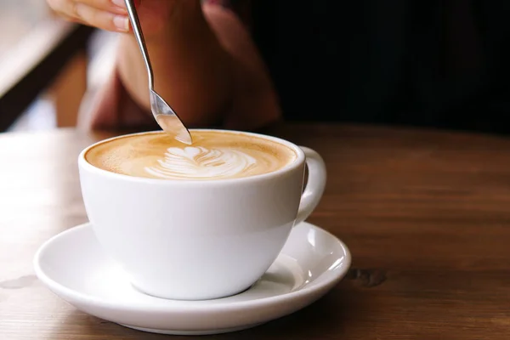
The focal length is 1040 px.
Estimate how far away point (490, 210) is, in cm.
63.9
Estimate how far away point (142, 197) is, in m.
0.46
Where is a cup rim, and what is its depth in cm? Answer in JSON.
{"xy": [189, 183], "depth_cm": 45.0}
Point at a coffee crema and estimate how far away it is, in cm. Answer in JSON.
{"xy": [190, 157], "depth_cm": 49.5}
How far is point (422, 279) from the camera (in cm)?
52.2
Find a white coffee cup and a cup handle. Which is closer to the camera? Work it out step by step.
White coffee cup: pixel (199, 224), depth: about 45.7 cm
Cup handle: pixel (312, 184), depth: about 53.5 cm
Depths: 45.7 < 53.5
Answer: white coffee cup
